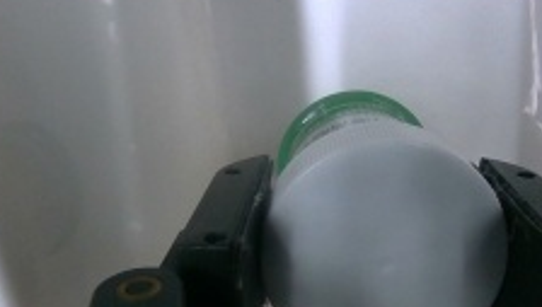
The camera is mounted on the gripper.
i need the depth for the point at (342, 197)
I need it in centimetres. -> 8.3
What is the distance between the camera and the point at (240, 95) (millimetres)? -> 188
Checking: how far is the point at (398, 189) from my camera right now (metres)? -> 0.082
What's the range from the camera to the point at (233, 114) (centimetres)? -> 19.0
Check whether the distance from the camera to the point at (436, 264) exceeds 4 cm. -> Yes
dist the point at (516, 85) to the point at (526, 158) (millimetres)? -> 28
